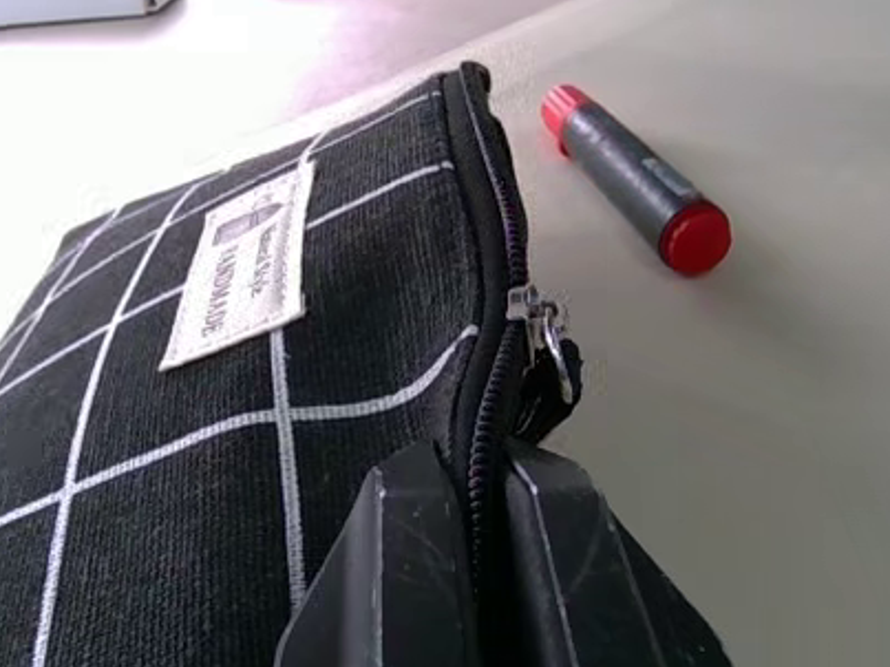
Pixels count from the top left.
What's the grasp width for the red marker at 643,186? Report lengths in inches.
0.6in
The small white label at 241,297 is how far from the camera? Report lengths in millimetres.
146mm
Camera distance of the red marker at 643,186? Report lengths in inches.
7.7in
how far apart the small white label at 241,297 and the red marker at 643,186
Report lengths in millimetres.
102mm
